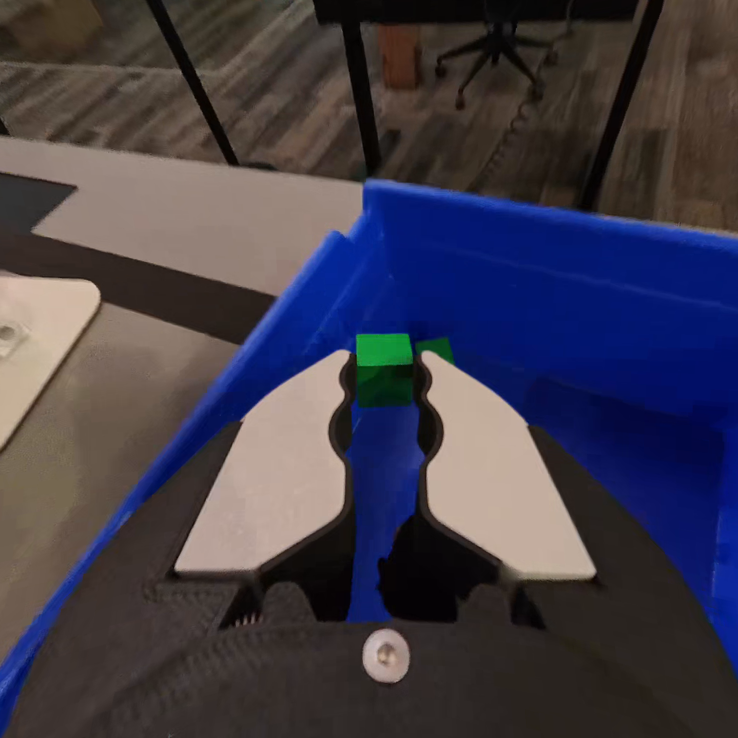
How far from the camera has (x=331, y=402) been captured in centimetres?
10.1

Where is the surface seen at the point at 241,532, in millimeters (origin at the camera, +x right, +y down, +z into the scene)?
(-22, 29, 69)

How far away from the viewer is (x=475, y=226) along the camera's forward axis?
0.578 feet

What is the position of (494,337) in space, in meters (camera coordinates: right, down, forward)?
(0.072, -0.018, 0.223)

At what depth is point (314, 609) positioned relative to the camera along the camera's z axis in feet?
0.586

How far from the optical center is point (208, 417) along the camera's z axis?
0.445 feet

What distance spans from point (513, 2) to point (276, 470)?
4.725 ft

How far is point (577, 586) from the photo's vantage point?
5.9cm

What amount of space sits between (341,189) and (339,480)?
339mm

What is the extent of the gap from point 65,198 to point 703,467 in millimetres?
591

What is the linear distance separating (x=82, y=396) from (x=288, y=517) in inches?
11.15

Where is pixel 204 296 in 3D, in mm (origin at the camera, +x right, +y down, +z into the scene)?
(-129, -56, 319)

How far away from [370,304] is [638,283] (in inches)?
4.81

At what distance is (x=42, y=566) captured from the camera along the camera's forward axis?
0.224 meters

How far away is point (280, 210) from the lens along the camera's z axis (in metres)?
0.361

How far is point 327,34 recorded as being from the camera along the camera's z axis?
3.044 meters

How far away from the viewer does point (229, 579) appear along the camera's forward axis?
0.062 meters
